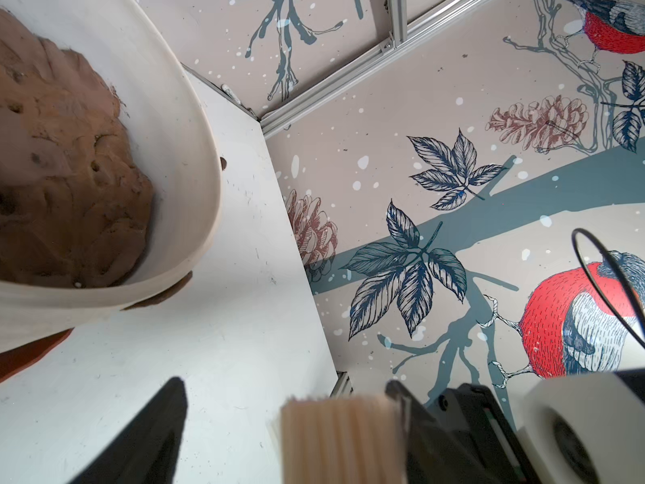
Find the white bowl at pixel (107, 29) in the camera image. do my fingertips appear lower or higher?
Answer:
Lower.
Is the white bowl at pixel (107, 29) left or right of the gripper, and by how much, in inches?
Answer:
4.9in left.
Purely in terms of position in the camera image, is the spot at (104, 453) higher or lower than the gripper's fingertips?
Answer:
Lower.
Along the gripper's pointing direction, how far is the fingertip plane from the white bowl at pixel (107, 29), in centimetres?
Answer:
~16.7cm.
